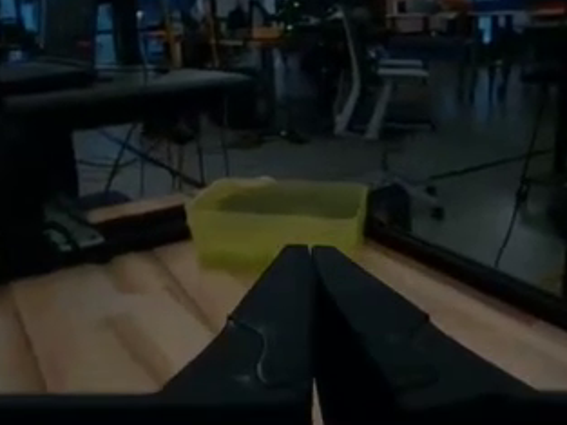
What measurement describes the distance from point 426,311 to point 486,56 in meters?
4.98

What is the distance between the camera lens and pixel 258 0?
17.648 ft

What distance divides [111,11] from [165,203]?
1.304ft

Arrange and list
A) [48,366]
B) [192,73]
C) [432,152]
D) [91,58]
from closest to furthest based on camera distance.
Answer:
[48,366] → [91,58] → [192,73] → [432,152]

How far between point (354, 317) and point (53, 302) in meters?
0.55

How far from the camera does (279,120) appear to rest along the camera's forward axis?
4.93m

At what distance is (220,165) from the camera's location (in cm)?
406.5

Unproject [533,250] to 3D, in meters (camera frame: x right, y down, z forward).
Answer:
(1.118, 0.167, 2.701)

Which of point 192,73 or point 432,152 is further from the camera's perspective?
point 432,152

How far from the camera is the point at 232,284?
601 millimetres

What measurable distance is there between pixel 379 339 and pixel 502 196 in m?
3.57

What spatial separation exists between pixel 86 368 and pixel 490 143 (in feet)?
14.53

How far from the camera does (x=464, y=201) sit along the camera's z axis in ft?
10.93

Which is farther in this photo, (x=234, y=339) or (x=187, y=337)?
(x=187, y=337)

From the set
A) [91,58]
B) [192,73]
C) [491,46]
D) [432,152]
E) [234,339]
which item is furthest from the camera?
[491,46]

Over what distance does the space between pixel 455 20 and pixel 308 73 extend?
1446mm

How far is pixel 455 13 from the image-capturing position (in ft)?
16.54

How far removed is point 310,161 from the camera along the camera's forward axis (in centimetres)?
412.4

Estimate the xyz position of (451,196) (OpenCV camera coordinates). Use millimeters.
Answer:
(968, -97, 3437)

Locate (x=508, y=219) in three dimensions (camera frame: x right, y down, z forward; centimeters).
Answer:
(114.8, 3.4, 307.2)

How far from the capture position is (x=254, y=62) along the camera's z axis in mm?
5078

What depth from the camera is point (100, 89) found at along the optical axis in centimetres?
97.1
